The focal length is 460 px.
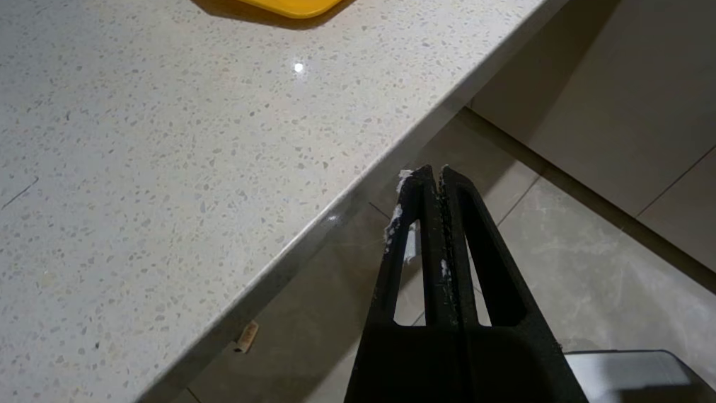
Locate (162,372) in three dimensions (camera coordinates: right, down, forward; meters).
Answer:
(-0.101, 0.089, 0.246)

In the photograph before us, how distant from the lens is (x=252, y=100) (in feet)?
1.042

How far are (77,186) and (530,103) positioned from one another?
97.0cm

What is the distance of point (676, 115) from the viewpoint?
76.5 cm

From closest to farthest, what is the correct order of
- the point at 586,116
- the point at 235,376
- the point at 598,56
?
the point at 598,56 < the point at 586,116 < the point at 235,376

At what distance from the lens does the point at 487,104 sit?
118.7 centimetres

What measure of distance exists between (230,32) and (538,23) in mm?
240

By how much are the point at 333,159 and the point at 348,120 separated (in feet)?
0.101

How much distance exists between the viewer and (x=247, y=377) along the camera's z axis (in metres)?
1.093

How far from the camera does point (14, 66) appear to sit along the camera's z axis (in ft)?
1.154

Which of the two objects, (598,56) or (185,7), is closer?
(185,7)

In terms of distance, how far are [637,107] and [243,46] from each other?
2.538 ft

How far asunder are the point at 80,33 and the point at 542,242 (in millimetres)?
1060

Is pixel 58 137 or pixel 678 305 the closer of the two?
pixel 58 137

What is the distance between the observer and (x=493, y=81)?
1.099 m

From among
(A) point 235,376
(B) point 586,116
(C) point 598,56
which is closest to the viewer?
(C) point 598,56

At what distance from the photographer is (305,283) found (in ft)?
3.841

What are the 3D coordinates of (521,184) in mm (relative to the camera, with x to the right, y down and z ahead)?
(448, -47, 1219)

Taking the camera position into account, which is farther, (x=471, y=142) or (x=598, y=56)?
(x=471, y=142)

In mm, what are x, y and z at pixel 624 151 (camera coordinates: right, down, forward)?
(561, -105, 918)

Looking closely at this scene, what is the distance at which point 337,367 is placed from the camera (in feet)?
3.539

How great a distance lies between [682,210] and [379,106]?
0.896 m

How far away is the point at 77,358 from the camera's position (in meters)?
0.253
